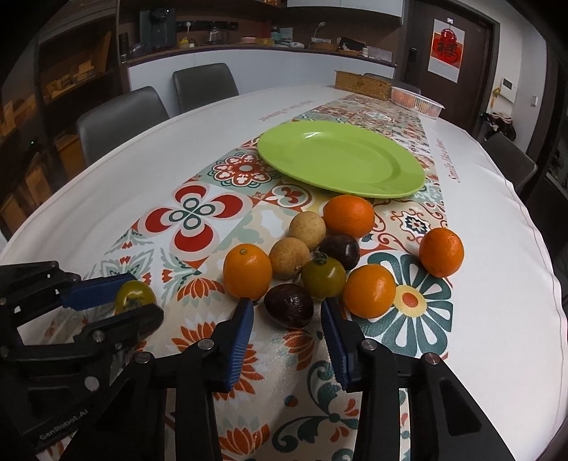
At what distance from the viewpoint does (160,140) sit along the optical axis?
0.332 metres

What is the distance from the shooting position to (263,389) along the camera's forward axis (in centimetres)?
10.0

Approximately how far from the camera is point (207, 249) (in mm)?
164

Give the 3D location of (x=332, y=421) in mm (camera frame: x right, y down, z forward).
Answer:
(24, 96, 88)

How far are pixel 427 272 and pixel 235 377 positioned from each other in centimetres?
16.4

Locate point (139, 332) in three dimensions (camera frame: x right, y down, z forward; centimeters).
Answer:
(-8.5, 5.0, 9.7)

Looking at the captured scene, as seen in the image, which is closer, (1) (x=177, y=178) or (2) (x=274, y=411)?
(2) (x=274, y=411)

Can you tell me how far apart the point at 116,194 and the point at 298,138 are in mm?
269

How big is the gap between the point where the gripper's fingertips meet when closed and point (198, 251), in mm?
84

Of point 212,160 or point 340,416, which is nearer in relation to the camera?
point 340,416

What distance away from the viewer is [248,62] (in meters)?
1.079

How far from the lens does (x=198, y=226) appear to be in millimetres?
181

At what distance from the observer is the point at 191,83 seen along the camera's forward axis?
779 mm

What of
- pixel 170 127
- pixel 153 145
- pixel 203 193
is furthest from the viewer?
pixel 170 127

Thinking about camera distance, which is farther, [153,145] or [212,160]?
[153,145]

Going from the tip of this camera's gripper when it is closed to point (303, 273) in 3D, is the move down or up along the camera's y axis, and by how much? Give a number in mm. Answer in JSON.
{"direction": "up", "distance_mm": 18}

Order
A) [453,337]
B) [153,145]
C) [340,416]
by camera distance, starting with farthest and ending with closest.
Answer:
[153,145], [453,337], [340,416]

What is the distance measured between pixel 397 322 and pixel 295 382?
77 millimetres

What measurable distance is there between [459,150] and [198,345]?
26.82 inches

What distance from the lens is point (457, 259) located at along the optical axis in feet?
0.422

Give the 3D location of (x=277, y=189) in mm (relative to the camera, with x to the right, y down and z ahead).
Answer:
(-10, -55, 219)

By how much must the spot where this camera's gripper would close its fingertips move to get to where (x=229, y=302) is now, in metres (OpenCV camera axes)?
(-0.039, 0.001, 0.007)

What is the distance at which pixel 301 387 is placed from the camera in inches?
4.01

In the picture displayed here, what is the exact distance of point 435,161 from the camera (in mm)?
319

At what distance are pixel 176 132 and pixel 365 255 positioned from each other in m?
0.416

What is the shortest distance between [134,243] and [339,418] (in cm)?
20.7

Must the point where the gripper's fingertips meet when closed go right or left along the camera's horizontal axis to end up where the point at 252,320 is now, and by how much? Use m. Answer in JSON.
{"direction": "left", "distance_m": 0.020}
